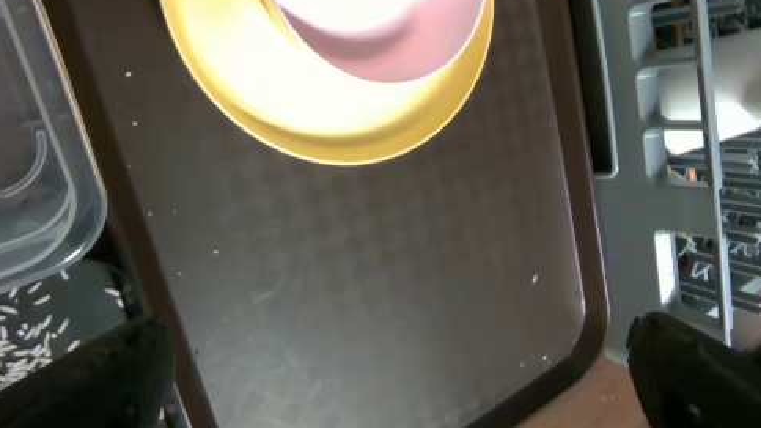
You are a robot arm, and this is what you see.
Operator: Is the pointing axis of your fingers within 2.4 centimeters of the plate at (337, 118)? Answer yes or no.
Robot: no
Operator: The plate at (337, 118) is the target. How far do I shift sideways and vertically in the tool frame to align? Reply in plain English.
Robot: The sideways and vertical offset from the gripper's axis to the plate at (337, 118) is 34 millimeters to the left and 32 millimeters down.
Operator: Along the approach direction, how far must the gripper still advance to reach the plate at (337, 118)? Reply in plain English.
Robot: The fingertips would come level with the plate at (337, 118) after a forward move of 194 millimeters.
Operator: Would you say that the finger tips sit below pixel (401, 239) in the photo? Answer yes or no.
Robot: Yes.
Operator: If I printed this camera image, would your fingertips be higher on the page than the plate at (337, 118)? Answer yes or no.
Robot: No.
